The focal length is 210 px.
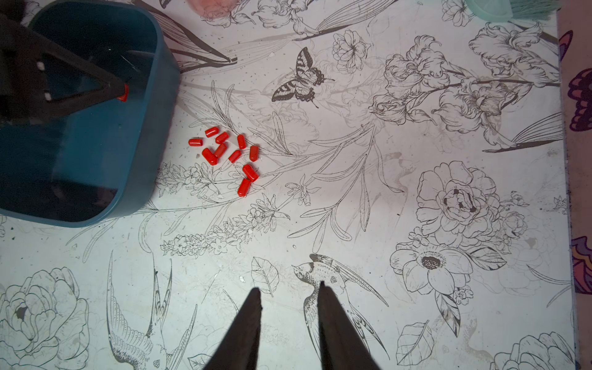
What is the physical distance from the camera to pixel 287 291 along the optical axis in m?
0.261

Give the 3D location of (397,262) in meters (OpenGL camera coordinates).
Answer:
(0.135, -0.096, -0.263)

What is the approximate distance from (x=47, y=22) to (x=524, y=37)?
0.635 meters

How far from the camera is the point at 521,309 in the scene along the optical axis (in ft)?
0.826

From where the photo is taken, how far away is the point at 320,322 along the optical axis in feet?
0.281

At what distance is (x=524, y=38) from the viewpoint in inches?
11.83

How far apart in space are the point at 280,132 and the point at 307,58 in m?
0.112

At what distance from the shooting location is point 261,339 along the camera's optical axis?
0.254 m

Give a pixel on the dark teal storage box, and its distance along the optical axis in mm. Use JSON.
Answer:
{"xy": [150, 122], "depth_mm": 242}

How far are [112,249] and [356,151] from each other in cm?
34.6

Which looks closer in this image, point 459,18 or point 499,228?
point 499,228

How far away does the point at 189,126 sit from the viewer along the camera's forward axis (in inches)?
11.57

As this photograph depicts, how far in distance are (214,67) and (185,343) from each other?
345mm

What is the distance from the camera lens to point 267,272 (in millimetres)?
265

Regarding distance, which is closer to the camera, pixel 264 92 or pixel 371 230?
pixel 371 230

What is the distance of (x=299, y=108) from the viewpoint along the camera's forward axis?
0.964 feet

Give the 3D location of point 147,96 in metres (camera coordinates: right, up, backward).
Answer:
(-0.157, 0.087, -0.228)
